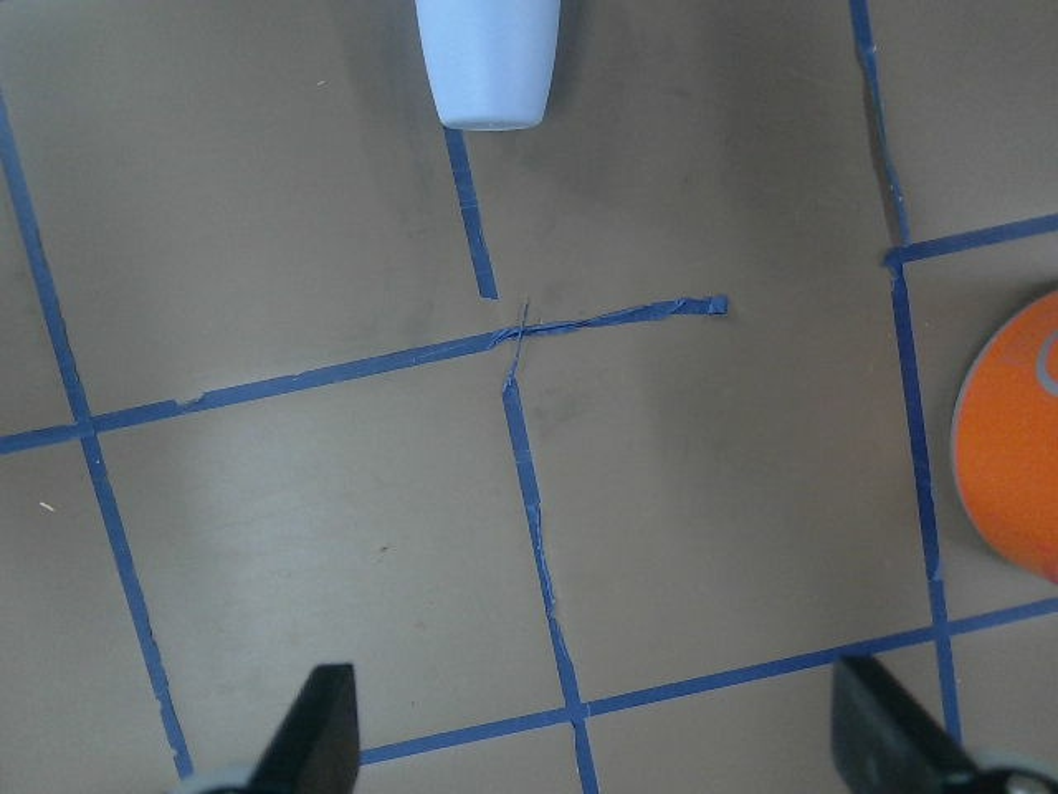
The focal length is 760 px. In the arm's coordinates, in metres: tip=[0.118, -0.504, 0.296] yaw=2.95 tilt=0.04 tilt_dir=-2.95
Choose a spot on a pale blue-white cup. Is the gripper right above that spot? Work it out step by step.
Pale blue-white cup: pixel (486, 48)
Where the gripper would land: (537, 454)
Offset right in the picture ≈ -0.025 m
Offset up in the picture ≈ 0.209 m
Picture right, in the arm's axes = (cos(yaw), sin(yaw)) = (cos(2.95), sin(2.95)) = (-0.982, 0.190)
Picture up, in the arm's axes = (-sin(yaw), cos(yaw)) = (-0.190, -0.982)
Move = offset right × picture right + offset up × picture up = -0.025 × (-0.982, 0.190) + 0.209 × (-0.190, -0.982) = (-0.015, -0.210) m
Target = tip + move = (0.118, -0.504) + (-0.015, -0.210) = (0.103, -0.714) m
Length of the move = √((-0.015)² + (-0.210)²) = 0.211 m
Lined up (within 0.02 m)? 0.211 ≥ 0.02, so no
